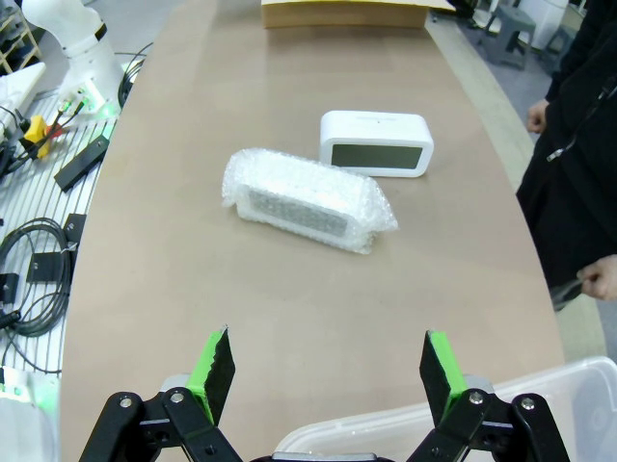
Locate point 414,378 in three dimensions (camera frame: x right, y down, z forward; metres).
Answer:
(0.107, 0.141, 0.324)

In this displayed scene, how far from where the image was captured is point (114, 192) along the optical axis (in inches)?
17.05

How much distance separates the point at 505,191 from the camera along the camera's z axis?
437mm

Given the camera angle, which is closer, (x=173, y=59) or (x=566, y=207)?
(x=566, y=207)

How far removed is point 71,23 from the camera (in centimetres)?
49.7

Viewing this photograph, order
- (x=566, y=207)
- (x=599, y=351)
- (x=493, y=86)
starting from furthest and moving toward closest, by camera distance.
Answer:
(x=493, y=86), (x=599, y=351), (x=566, y=207)

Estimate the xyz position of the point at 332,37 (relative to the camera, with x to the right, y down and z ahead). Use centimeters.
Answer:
(4.6, -40.1, 60.8)

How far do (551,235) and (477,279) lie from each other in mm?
302

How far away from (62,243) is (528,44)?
118.49 inches

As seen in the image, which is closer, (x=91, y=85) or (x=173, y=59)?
(x=173, y=59)

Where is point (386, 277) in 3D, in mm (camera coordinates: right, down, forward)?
(85, 42, 376)

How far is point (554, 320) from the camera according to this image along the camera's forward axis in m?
0.347

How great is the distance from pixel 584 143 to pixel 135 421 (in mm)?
615

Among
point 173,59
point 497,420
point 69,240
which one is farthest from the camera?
point 173,59

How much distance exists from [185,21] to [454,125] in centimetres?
63.3

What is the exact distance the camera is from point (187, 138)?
47.7 centimetres

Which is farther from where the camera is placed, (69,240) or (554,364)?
(69,240)

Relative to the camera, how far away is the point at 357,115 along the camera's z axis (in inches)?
15.56

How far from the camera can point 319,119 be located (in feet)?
1.613

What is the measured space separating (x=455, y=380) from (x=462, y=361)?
0.902 feet

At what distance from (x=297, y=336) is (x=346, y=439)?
0.133 meters

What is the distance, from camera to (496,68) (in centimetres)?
203.7

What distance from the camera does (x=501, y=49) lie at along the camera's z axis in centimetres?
200.8
